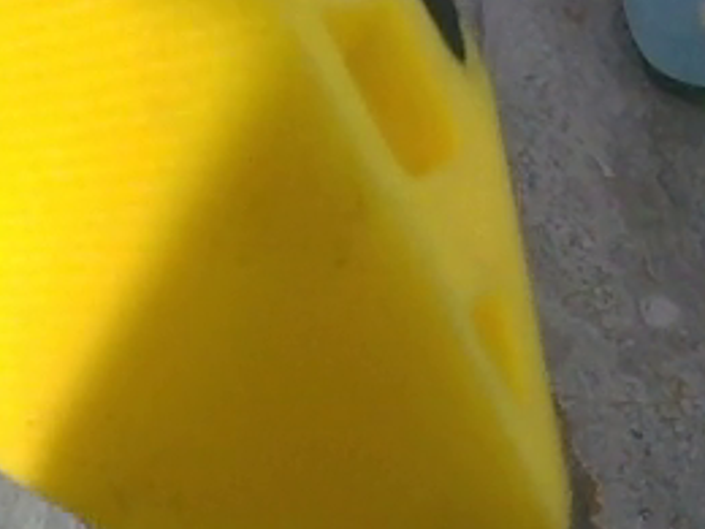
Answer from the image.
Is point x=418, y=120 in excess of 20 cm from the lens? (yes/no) No.
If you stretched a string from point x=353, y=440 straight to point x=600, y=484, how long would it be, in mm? About 240 mm apart.
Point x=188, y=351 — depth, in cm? Somewhere near 6.1 cm.
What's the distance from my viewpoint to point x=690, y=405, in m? Its depth is about 0.298 m.
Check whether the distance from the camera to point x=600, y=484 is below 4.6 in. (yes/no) No.
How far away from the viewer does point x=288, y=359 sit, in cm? It's 5.9 cm away.
